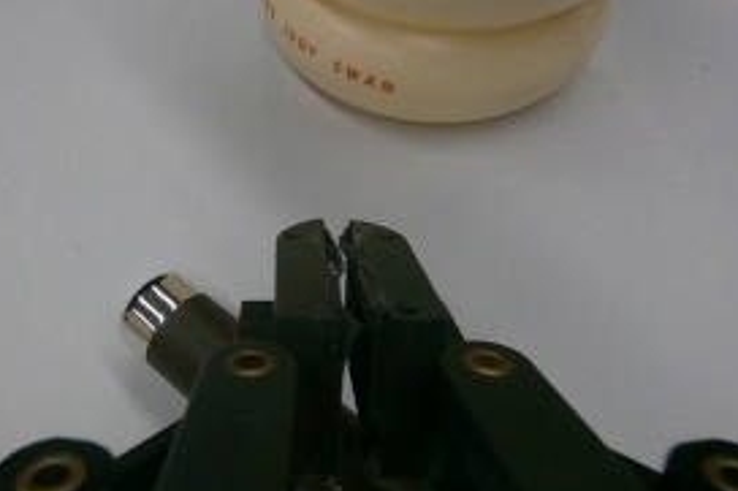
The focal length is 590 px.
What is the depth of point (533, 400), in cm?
6.2
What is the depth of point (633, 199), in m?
0.155
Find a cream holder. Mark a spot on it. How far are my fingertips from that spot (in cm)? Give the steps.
Where the fingertips would meet: at (333, 269), depth ≈ 11.2 cm
Cream holder: at (438, 6), depth ≈ 13.1 cm
Forward = object depth - fingertip depth = 13.1 - 11.2 = 1.9 cm
Right of the fingertips ≈ 2.5 cm
Down from the fingertips ≈ -5.8 cm
Total distance = sqrt(forward^2 + right^2 + down^2) = sqrt(1.9^2 + 2.5^2 + (-5.8)^2) = 6.6 cm
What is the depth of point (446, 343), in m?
0.073
